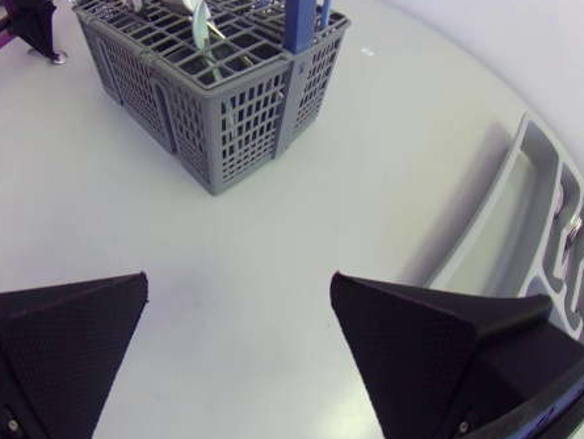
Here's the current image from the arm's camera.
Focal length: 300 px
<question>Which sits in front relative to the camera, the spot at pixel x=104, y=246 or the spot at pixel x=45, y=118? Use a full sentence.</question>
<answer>Between the spot at pixel x=45, y=118 and the spot at pixel x=104, y=246, the nearer to the camera turns out to be the spot at pixel x=104, y=246.</answer>
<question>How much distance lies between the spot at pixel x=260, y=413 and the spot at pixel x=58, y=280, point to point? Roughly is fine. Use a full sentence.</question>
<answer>The segment joining the spot at pixel x=260, y=413 and the spot at pixel x=58, y=280 has a length of 19 cm.</answer>
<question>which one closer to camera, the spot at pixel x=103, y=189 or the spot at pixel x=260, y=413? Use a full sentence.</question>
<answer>Checking the spot at pixel x=103, y=189 against the spot at pixel x=260, y=413, the one with less depth is the spot at pixel x=260, y=413.</answer>
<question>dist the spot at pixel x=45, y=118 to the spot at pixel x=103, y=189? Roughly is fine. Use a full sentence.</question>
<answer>In the real scene, the spot at pixel x=45, y=118 and the spot at pixel x=103, y=189 are separated by 15 cm, point to point.</answer>
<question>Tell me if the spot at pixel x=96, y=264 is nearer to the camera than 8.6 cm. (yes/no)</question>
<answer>no</answer>
